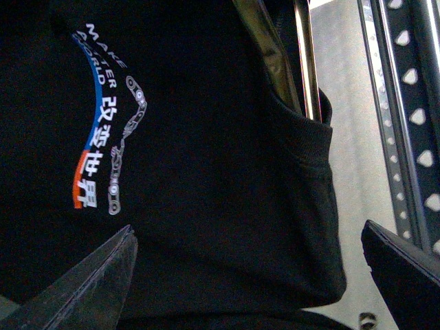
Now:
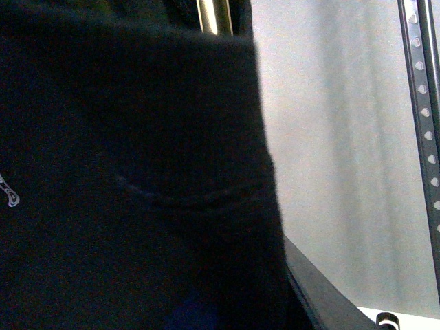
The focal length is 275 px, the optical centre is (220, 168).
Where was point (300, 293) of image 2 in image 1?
on the gripper
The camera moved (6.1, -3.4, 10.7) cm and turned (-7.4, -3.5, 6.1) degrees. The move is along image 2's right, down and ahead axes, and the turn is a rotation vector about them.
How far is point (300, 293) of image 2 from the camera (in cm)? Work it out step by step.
Same point in image 1: it moves with the camera, so can't triangulate
Depth ≈ 6.9 cm
